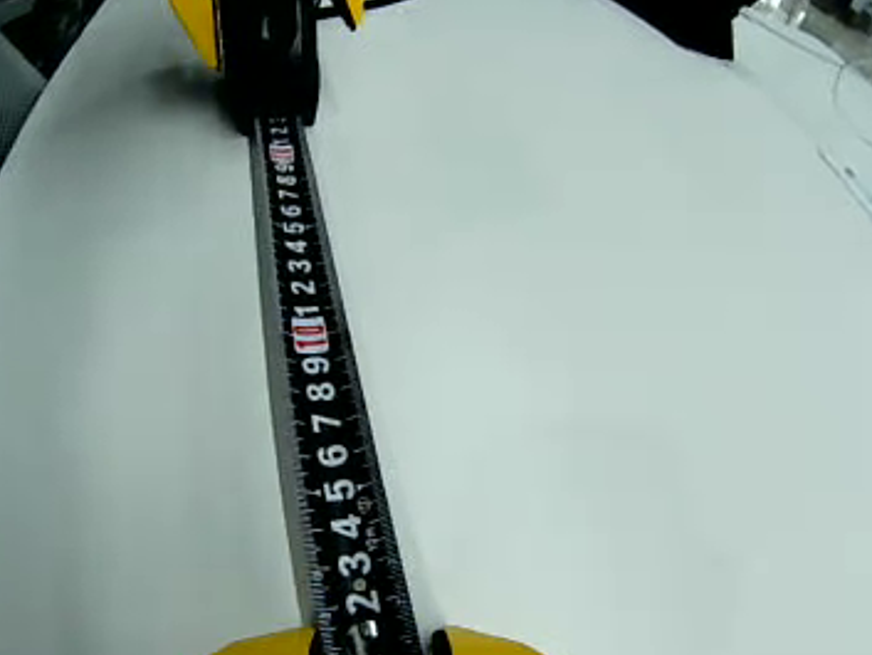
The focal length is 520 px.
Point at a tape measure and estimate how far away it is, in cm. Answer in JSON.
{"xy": [352, 564], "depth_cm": 12.4}
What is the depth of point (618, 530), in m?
0.142
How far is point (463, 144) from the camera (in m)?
0.228
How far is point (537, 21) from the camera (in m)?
0.322
